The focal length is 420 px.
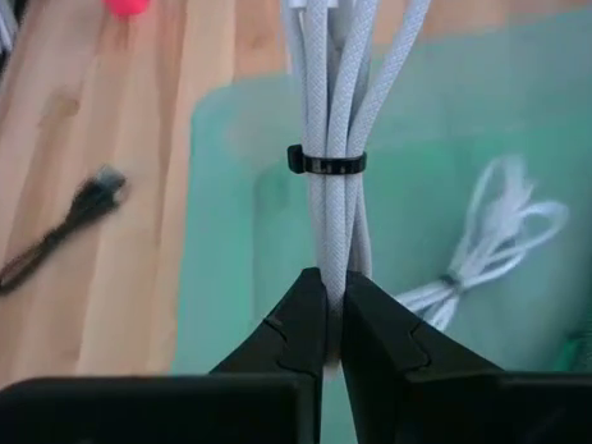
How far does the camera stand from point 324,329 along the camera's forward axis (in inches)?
2.96

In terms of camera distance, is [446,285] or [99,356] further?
[99,356]

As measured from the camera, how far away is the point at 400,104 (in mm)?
234

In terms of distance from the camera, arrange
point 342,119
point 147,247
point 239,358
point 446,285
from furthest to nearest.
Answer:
point 147,247, point 446,285, point 342,119, point 239,358

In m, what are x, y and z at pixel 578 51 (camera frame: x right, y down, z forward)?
(0.139, -0.083, 0.201)

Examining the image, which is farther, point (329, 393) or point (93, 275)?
point (93, 275)

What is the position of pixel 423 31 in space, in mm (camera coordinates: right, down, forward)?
(87, -129, 281)

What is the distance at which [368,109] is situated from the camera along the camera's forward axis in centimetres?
9.0

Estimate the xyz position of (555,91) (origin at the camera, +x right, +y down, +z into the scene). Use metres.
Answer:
(0.141, -0.071, 0.224)

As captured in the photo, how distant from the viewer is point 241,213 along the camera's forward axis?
26.0 cm

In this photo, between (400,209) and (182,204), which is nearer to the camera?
(400,209)

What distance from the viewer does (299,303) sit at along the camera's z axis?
0.084m

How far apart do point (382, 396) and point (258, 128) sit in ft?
0.635

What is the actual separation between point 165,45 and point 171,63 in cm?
2.4

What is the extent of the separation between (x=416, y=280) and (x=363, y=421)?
145 millimetres

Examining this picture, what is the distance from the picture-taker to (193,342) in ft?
0.767

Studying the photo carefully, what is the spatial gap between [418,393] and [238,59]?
0.305 meters

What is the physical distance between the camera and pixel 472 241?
0.707ft

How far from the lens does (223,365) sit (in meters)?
0.061

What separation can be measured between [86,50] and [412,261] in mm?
337

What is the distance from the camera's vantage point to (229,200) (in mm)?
248

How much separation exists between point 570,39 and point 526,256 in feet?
0.347

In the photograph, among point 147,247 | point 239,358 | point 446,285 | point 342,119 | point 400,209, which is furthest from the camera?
point 147,247
